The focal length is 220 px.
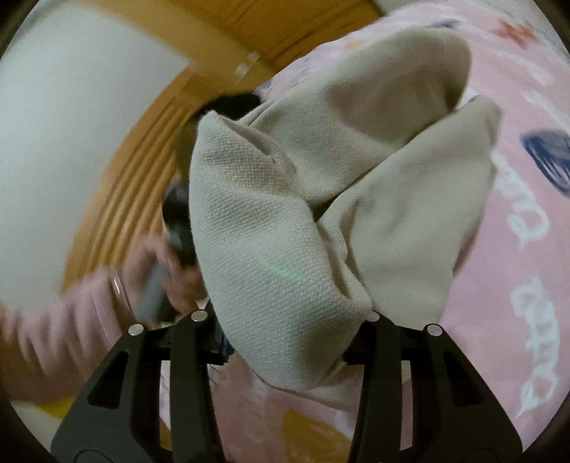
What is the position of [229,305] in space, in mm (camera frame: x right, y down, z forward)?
(-18, 26, 64)

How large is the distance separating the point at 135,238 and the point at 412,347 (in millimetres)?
1110

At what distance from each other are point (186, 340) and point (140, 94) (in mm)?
1445

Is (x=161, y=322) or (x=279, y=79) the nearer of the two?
(x=161, y=322)

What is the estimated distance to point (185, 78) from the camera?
1098 mm

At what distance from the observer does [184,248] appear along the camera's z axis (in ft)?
0.569

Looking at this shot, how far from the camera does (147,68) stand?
93.8 centimetres

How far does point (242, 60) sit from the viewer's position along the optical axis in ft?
4.685

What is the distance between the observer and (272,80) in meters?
1.088

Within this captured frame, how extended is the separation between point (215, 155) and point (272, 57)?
74.47 inches

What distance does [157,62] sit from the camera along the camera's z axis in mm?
984

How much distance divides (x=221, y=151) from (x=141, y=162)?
1.143 metres

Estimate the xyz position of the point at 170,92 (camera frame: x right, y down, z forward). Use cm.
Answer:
(-71.0, -79.5, 103.4)

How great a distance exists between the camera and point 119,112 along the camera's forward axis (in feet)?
2.795

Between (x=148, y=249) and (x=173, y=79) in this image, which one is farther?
(x=173, y=79)

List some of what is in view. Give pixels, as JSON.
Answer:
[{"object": "pink sleeve", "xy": [67, 320]}]

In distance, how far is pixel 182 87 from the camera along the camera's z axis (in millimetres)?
1083

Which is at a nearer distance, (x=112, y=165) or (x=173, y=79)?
(x=112, y=165)
